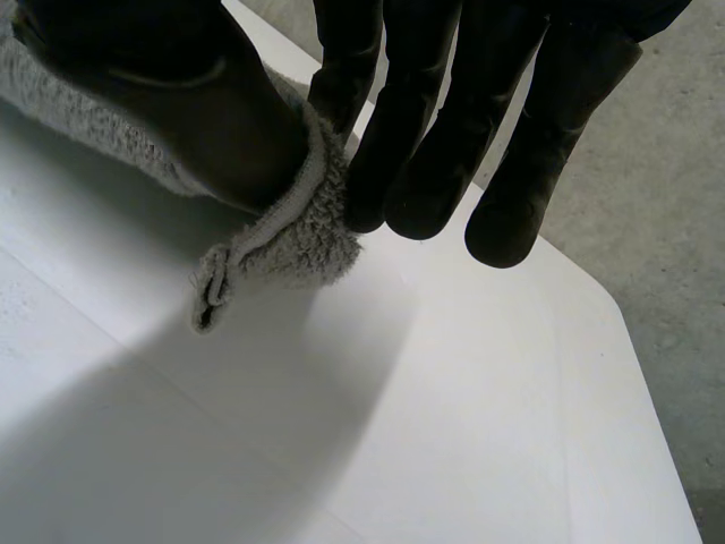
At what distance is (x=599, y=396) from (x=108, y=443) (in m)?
0.378

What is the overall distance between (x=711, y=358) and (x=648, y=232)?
0.702 ft

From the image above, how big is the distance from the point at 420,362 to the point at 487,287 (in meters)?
0.157

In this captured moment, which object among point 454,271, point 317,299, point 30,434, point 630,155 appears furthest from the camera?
point 630,155

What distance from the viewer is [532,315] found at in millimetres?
415

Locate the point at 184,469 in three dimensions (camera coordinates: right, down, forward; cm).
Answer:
(-6.2, 7.1, 15.7)

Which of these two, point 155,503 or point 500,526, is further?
point 500,526

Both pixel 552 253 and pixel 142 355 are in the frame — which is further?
pixel 552 253

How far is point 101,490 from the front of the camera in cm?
14.0

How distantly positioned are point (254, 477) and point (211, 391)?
0.038 m

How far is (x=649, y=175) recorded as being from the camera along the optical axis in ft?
1.848

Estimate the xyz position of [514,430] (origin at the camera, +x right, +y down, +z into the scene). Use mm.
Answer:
(97, 101, 277)

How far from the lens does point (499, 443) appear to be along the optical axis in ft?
0.853

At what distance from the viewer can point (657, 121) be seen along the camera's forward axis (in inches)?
21.17

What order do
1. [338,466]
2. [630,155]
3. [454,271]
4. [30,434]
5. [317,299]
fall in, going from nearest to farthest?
[30,434] → [338,466] → [317,299] → [454,271] → [630,155]

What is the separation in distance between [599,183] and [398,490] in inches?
21.02

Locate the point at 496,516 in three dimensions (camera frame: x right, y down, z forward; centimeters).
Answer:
(7.0, 12.5, 22.3)

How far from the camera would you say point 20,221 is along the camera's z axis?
0.183 meters

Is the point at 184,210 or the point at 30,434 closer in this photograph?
the point at 30,434

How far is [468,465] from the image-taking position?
0.235 meters

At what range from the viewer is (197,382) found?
0.181 meters

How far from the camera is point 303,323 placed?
0.239 m

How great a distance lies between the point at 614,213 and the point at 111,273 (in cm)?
61.0
